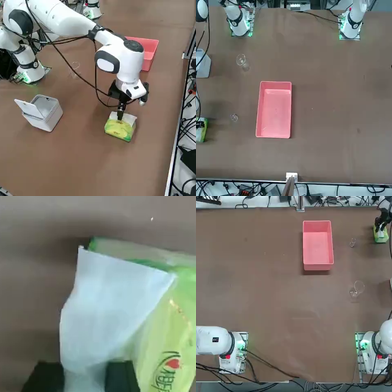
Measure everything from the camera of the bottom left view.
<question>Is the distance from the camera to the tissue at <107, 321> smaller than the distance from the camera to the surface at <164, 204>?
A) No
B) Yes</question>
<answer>B</answer>
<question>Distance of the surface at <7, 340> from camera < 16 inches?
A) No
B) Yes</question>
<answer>B</answer>
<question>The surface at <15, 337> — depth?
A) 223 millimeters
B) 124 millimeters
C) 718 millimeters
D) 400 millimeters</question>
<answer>A</answer>
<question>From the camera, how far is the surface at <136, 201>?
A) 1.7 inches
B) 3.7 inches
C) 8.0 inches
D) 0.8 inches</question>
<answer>C</answer>
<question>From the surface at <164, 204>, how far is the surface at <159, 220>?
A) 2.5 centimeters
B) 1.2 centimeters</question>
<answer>B</answer>
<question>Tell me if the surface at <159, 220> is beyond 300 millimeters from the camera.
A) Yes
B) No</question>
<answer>B</answer>
